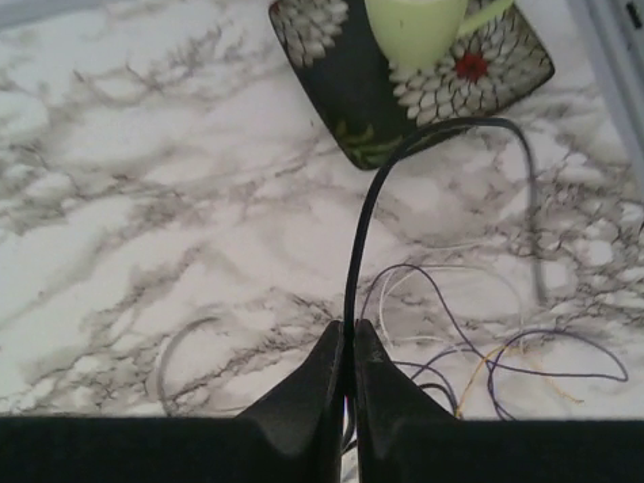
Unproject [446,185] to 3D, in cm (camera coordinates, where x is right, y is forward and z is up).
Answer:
(10.6, 44.7, 4.7)

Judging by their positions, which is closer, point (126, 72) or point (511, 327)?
point (511, 327)

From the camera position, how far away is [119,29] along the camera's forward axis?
0.538m

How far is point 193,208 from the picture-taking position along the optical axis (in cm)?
47.5

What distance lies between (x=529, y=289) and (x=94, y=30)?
475 mm

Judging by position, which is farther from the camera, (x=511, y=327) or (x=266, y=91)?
(x=266, y=91)

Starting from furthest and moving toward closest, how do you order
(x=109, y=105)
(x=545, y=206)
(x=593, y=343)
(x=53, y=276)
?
(x=109, y=105), (x=53, y=276), (x=545, y=206), (x=593, y=343)

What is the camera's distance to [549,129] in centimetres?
44.7

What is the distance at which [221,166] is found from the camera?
0.482 metres

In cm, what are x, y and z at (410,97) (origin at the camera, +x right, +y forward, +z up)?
(7.7, 46.4, 12.5)

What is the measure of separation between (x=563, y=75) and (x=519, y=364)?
255 mm

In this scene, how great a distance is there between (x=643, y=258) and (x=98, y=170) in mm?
474

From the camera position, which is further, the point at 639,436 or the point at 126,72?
the point at 126,72

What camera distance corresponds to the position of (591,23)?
0.484 meters

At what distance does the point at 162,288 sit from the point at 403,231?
0.209 metres

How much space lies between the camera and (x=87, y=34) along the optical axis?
0.542 m

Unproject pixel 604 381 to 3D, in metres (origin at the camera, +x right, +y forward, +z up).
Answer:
(0.215, 0.385, -0.107)

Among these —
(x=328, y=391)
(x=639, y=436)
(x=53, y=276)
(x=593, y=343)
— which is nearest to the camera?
(x=639, y=436)

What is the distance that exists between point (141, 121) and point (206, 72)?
7.5 cm

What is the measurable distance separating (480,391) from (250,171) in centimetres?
26.7

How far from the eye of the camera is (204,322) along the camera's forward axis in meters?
0.446

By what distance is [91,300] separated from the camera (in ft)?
1.527

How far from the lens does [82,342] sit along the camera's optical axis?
0.457m
